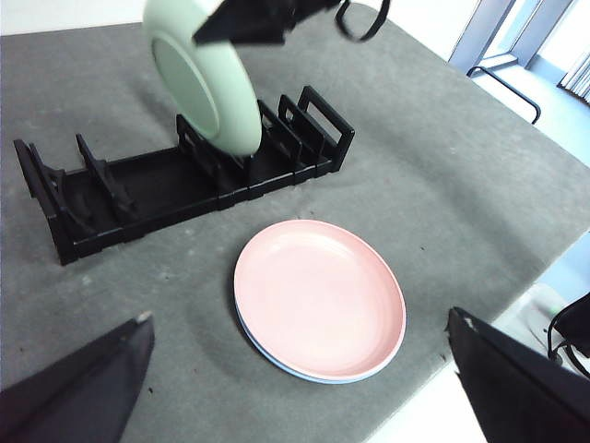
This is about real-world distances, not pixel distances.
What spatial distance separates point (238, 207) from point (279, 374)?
8.98 inches

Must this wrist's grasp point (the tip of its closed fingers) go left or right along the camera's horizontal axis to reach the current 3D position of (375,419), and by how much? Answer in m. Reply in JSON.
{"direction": "right", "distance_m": 0.073}

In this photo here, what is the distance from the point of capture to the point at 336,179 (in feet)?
2.120

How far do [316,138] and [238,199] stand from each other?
15.3 cm

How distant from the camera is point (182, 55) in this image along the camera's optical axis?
1.314 feet

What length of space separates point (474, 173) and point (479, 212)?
0.101m

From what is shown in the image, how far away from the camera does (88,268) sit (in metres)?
0.453

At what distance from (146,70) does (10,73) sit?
0.634 feet

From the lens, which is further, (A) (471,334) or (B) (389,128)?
(B) (389,128)

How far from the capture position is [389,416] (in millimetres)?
430

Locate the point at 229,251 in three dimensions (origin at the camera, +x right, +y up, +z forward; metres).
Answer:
(-0.090, -0.036, 0.512)

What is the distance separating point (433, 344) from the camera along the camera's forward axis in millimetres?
498

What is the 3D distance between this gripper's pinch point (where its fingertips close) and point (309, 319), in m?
0.353

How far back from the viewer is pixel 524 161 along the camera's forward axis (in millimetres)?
812

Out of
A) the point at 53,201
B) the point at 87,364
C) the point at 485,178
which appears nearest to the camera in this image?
the point at 87,364

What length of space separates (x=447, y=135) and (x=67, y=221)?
0.666 metres

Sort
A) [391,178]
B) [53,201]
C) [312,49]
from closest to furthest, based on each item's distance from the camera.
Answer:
[53,201] < [391,178] < [312,49]

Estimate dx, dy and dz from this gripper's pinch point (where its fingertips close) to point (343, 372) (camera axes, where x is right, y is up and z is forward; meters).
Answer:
(0.041, -0.124, 0.305)

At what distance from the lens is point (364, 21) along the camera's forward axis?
1.055 meters

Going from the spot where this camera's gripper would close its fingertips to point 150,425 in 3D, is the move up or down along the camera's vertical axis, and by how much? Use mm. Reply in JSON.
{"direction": "down", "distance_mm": 150}

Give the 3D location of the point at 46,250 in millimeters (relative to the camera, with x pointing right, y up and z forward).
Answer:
(-276, -31, 454)

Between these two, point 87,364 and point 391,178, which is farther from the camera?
point 391,178

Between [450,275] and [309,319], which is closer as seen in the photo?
[309,319]

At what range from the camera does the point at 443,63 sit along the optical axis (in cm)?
101.5

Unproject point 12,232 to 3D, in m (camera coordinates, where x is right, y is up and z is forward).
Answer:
(-0.316, -0.011, 0.458)

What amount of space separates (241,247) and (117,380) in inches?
16.48

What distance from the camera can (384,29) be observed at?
3.465 ft
